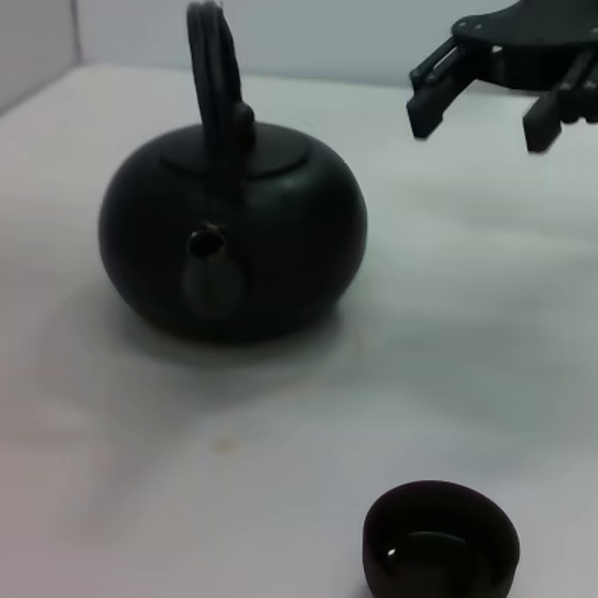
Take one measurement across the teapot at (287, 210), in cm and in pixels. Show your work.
Physical size ≈ 11.6 cm
Endpoints: (142, 146), (366, 246)
Apparent size = √((366 − 142)² + (246 − 146)²) = 245 px
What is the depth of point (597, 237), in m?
0.56
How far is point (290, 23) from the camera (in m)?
0.81
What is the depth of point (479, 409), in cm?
40.5
